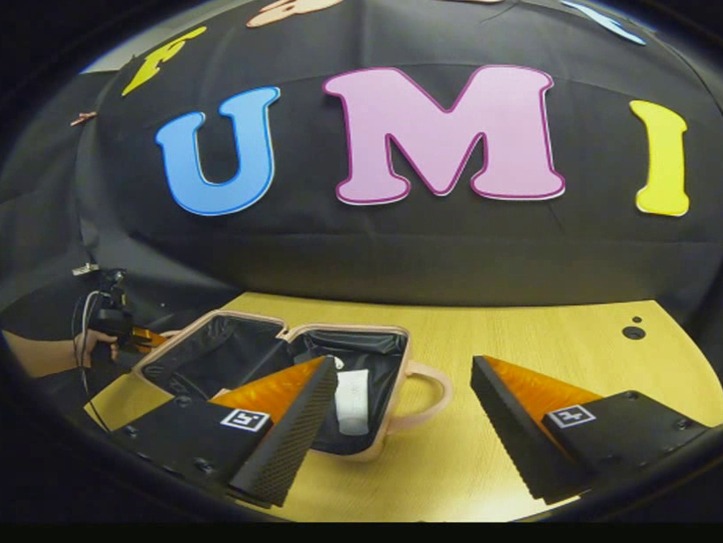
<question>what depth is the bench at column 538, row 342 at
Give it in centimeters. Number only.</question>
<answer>42.5</answer>
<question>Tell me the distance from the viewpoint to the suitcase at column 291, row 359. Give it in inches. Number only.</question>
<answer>18.2</answer>
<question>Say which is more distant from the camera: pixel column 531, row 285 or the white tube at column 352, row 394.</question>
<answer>pixel column 531, row 285</answer>
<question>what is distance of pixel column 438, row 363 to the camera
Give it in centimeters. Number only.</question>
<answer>43.8</answer>
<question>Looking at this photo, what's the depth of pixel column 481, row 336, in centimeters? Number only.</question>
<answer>47.9</answer>
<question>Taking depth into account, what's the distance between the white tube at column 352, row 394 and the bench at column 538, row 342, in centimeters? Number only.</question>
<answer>34.5</answer>
